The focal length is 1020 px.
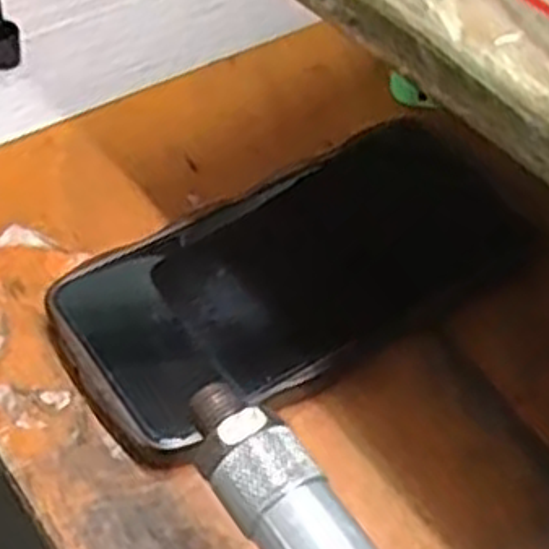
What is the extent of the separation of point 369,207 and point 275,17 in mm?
142

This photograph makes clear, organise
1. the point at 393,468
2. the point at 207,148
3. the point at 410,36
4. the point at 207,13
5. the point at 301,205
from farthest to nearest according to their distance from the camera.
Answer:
the point at 207,13 > the point at 207,148 > the point at 301,205 > the point at 393,468 > the point at 410,36

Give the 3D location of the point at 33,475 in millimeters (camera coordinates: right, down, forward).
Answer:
(-74, 61, 310)

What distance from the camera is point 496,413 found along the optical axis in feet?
1.093

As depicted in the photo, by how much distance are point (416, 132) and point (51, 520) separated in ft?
0.662

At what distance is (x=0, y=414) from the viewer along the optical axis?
1.057 feet

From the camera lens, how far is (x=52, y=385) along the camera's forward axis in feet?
1.082

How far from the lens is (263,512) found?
0.229m

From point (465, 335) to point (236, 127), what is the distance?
131 mm

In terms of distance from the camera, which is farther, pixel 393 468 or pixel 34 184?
pixel 34 184

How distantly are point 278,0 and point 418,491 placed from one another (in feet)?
0.813

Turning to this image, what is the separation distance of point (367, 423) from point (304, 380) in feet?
0.080

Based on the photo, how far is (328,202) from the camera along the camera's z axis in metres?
0.361

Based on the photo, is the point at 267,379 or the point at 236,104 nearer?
the point at 267,379

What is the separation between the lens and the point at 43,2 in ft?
1.538

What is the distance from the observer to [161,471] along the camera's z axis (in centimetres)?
31.4

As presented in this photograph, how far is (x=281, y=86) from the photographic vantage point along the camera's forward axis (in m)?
0.430

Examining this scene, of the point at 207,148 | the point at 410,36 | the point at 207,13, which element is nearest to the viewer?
the point at 410,36

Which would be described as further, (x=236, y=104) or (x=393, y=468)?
(x=236, y=104)

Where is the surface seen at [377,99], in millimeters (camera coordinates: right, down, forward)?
(43, -72, 423)

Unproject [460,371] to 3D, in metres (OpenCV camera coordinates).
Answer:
(0.062, 0.032, 0.338)

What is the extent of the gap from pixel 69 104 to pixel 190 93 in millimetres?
50

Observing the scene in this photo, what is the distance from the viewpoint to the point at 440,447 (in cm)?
32.5
